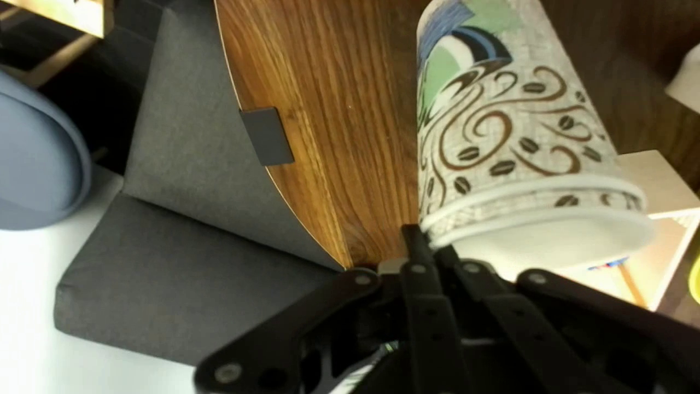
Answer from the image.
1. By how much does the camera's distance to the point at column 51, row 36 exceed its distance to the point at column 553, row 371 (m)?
1.074 m.
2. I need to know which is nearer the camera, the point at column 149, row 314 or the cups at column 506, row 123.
The cups at column 506, row 123.
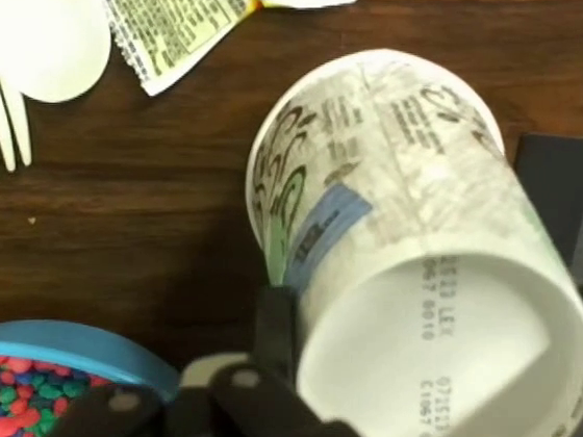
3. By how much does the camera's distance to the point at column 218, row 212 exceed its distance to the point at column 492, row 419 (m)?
0.111 m.
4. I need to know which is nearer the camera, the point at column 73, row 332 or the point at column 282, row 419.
The point at column 282, row 419.
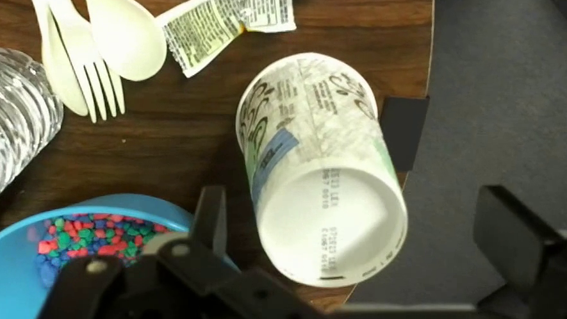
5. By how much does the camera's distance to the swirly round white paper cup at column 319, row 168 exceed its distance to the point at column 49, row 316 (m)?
0.091 m.
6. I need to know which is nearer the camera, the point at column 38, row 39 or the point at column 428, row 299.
The point at column 38, row 39.
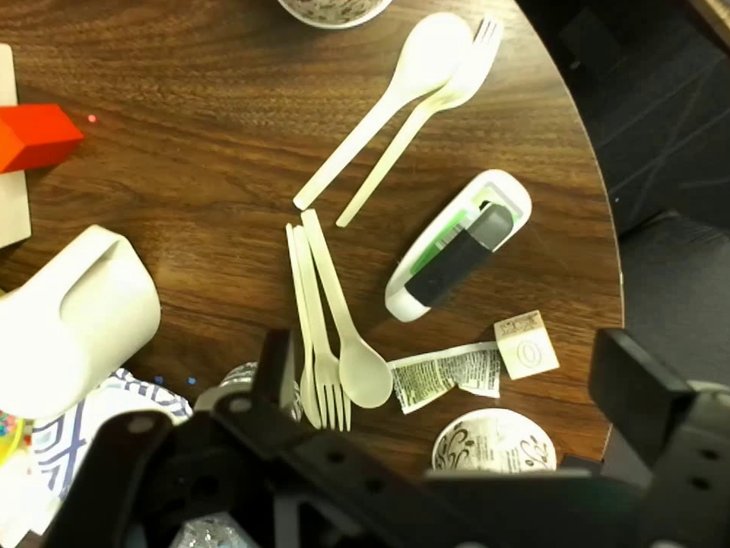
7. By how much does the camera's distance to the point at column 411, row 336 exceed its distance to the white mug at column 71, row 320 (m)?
0.073 m.
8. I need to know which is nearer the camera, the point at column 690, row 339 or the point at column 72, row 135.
The point at column 72, row 135.
